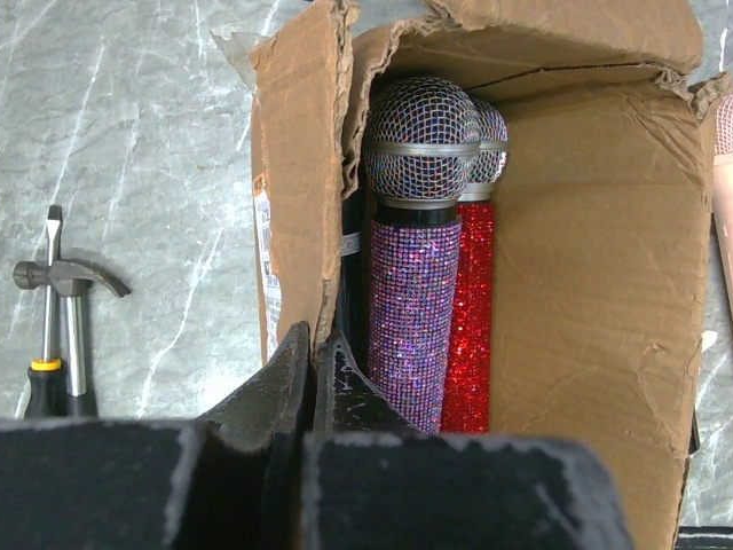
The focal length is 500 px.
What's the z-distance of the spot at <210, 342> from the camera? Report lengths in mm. about 316 mm
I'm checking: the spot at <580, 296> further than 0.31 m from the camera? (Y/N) N
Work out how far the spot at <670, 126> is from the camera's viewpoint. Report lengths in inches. about 7.8 in
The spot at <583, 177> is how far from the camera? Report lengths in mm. about 230 mm
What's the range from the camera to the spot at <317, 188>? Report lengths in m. about 0.128 m
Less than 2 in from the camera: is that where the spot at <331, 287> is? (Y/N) N
